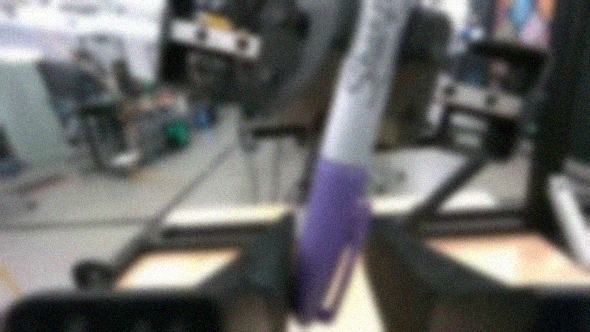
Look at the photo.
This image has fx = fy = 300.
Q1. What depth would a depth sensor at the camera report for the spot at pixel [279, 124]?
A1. 3.3 feet

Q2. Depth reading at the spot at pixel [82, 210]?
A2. 10.0 feet

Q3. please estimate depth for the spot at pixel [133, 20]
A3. 15.9 feet

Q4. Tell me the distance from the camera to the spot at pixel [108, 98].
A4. 13.4 feet

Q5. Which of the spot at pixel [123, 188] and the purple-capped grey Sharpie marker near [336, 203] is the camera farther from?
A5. the spot at pixel [123, 188]

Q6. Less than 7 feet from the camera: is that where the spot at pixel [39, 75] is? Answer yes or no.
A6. no

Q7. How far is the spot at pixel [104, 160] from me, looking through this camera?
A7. 14.0 feet

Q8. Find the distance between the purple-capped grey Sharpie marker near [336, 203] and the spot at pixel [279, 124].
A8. 3.1 feet

